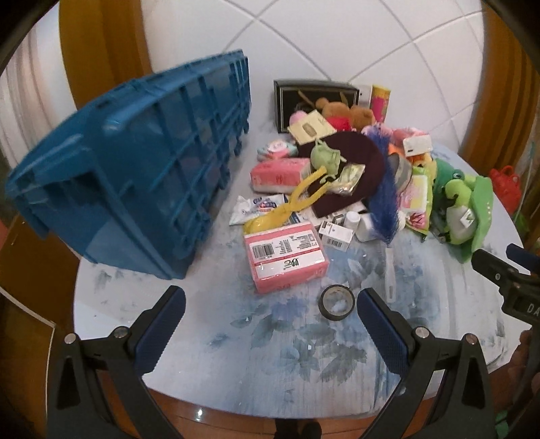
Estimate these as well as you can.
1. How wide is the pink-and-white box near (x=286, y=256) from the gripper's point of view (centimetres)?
roughly 11.5cm
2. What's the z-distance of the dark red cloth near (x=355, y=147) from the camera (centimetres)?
roughly 40.8cm
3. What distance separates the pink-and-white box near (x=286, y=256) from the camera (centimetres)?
roughly 30.8cm
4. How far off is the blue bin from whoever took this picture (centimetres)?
roughly 14.2cm
